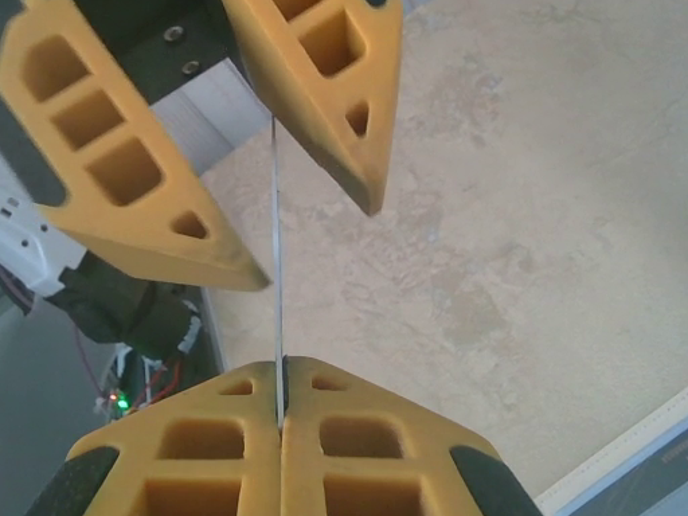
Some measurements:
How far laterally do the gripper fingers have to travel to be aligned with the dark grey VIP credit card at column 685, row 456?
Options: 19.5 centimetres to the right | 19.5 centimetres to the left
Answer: 19.5 centimetres to the right
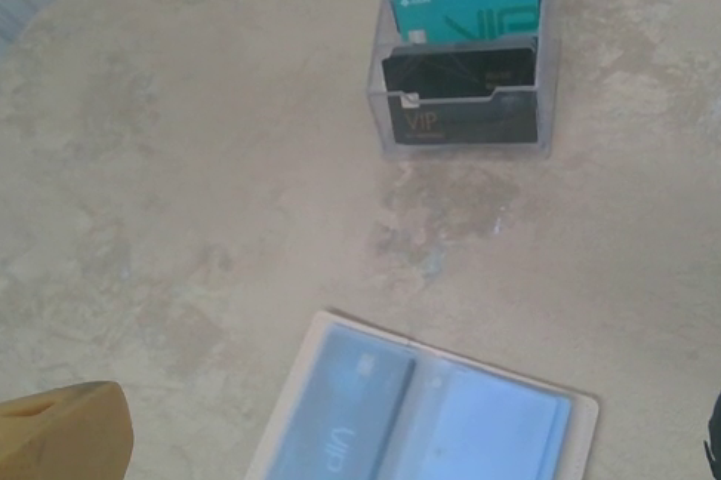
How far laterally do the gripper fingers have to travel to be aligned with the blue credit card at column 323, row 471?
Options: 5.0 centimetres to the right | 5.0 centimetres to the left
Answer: 5.0 centimetres to the left
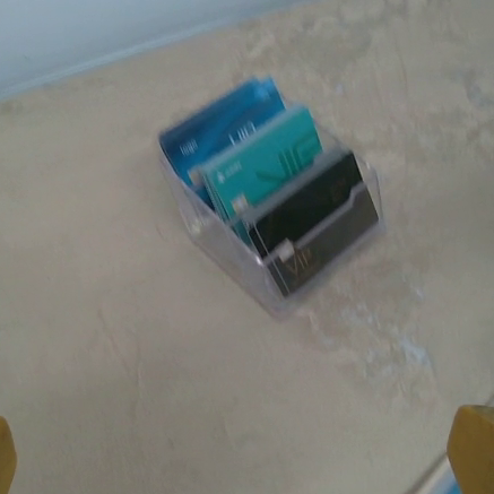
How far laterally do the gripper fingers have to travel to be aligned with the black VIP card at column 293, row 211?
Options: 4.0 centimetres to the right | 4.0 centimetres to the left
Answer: 4.0 centimetres to the right
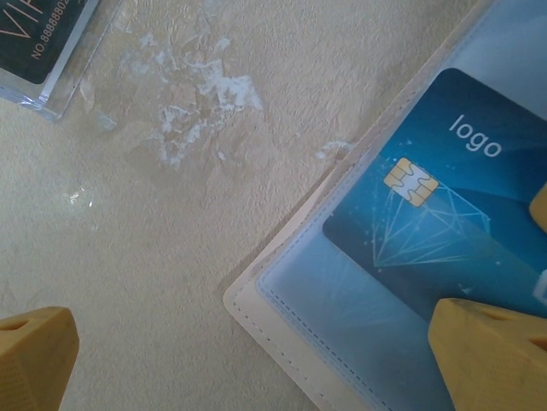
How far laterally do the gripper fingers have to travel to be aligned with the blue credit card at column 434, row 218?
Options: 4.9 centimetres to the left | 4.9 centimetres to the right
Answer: 4.9 centimetres to the right
